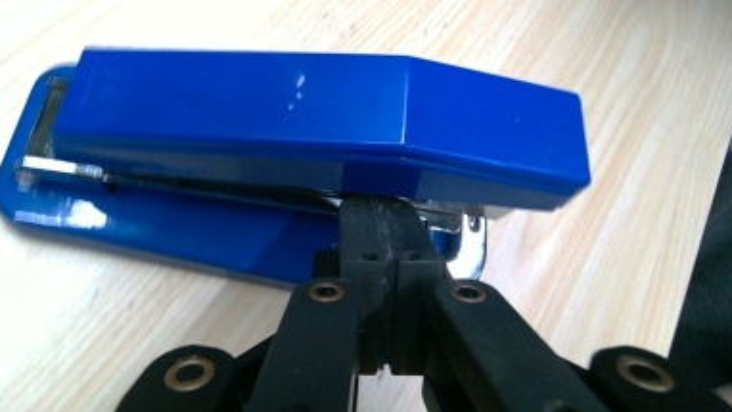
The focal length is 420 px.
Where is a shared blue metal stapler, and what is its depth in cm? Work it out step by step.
Location: (190, 156)
Opposite edges: (5, 159), (589, 175)
Span in pixels = √((589 − 5)² + (175 − 159)²) = 584 px
Actual span ≈ 14.6 cm
Distance = focal length × actual span ÷ span in pixels = 420 × 14.6 ÷ 584 = 10.5 cm
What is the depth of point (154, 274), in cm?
11.4
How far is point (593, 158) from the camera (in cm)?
16.9
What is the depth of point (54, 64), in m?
0.124
